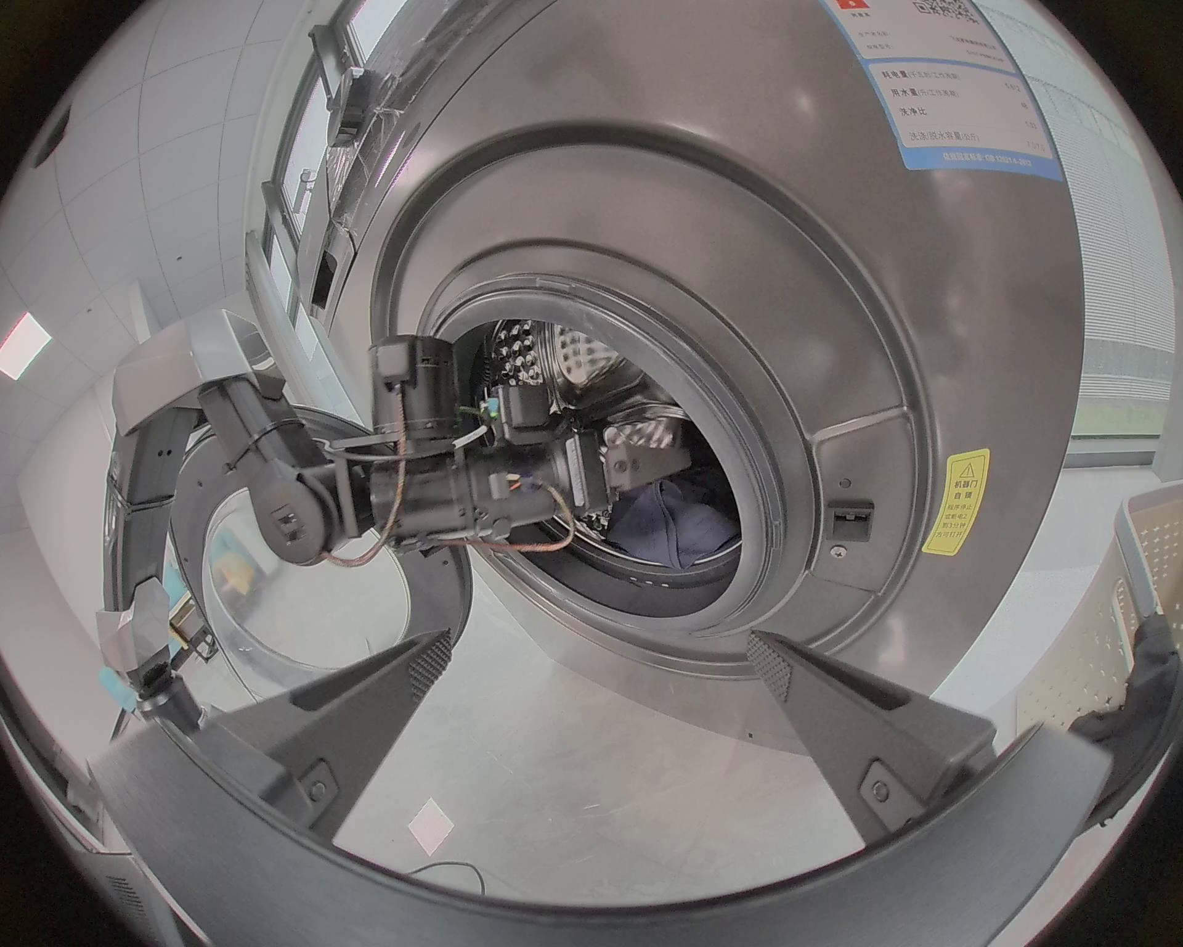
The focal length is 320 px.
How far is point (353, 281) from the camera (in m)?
0.21
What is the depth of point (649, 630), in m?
0.29
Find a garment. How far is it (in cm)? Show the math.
Pixel: (663, 521)
Endpoints: (652, 561), (695, 485)
Size in the image = √((695 − 652)² + (561 − 485)²) = 87 px
True size ≈ 10.0 cm
Depth = focal length × true size / size in the image = 320 × 10.0 / 87 = 36.8 cm
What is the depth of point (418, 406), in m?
0.16
